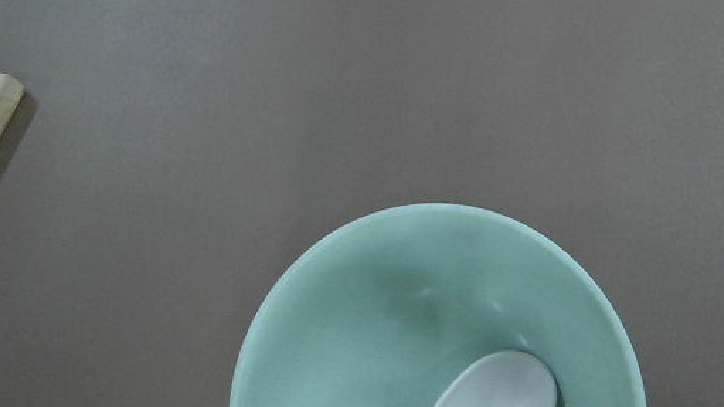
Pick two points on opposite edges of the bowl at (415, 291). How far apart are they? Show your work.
Physical size ≈ 13.2 cm
Edge pixels: (238, 358), (635, 358)
Size in pixels = 635 - 238 = 397 px
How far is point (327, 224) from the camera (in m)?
0.312
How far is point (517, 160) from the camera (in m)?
0.300
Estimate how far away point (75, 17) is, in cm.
42.6
